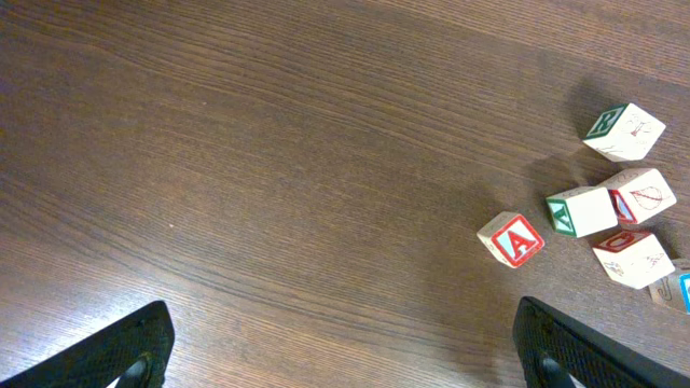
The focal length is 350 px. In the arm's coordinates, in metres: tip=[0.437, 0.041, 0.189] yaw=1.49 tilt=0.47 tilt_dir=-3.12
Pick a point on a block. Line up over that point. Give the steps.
Block: pixel (509, 236)
Spot straight below the gripper: (356, 239)
Error right in the image ~ 0.113 m
Error up in the image ~ 0.006 m
Image right, in the arm's axes = (cos(yaw), sin(yaw)) = (cos(1.49), sin(1.49)) = (0.081, 0.997)
Image up, in the arm's axes = (-sin(yaw), cos(yaw)) = (-0.997, 0.081)
Move = error right * image right + error up * image up = 0.113 * (0.081, 0.997) + 0.006 * (-0.997, 0.081) = (0.003, 0.113) m
Goal = tip + move = (0.437, 0.041) + (0.003, 0.113) = (0.440, 0.154) m
Distance to move = sqrt(0.003**2 + 0.113**2) = 0.113 m
Lined up already (within 0.02 m)? 0.113 >= 0.02, so no
